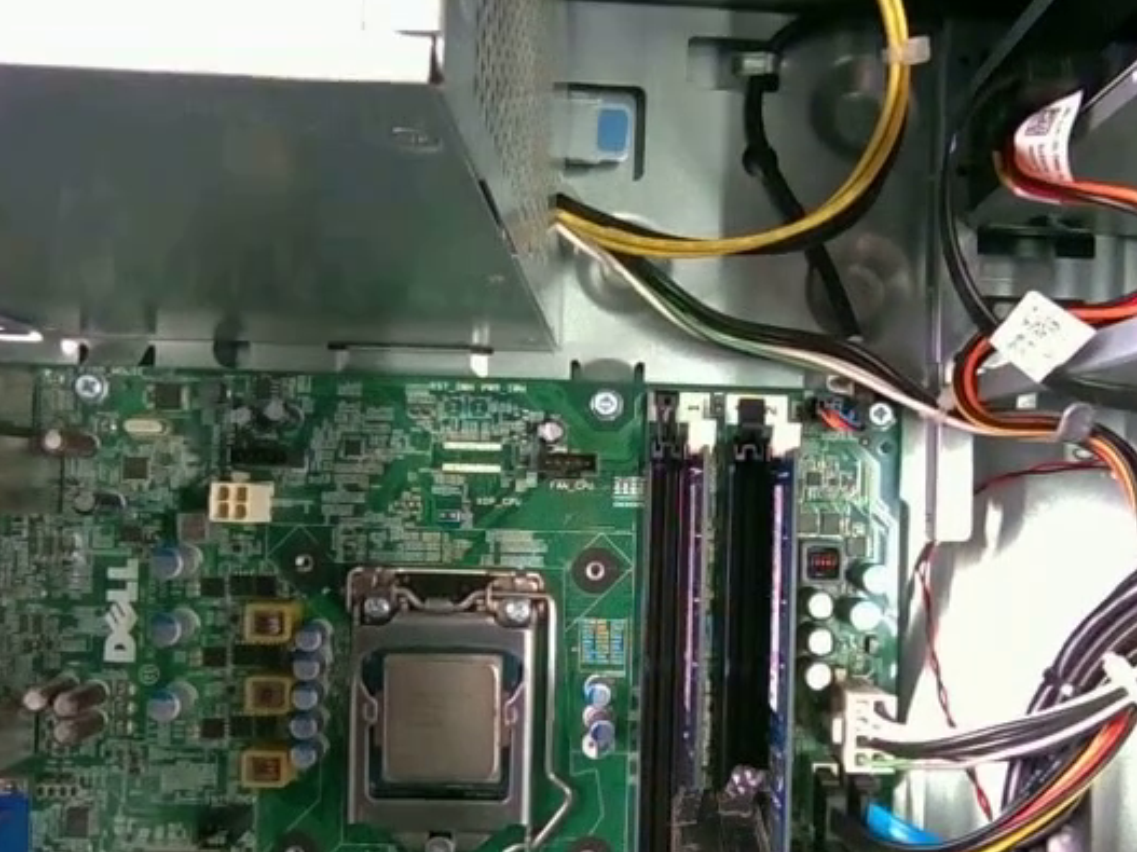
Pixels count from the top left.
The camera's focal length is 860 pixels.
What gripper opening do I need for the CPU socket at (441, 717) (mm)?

46mm.

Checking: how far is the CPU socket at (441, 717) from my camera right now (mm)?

215mm.

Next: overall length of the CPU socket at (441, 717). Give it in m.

0.066m.

